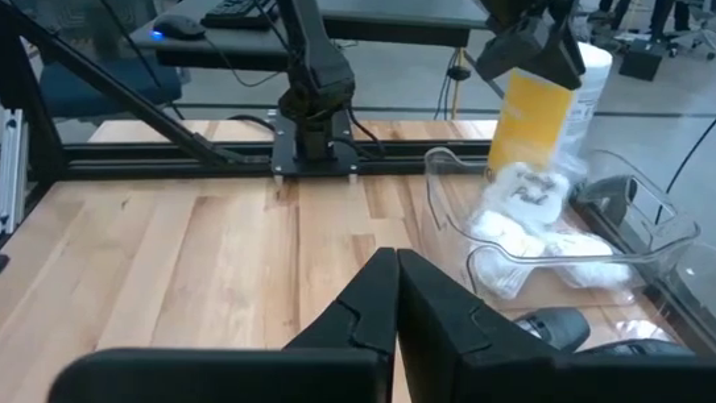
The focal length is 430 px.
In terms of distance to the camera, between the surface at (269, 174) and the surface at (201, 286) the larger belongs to the surface at (269, 174).
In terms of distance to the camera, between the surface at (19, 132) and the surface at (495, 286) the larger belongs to the surface at (19, 132).
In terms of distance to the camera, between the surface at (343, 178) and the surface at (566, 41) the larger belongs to the surface at (343, 178).
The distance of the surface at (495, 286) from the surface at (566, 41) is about 25 centimeters.
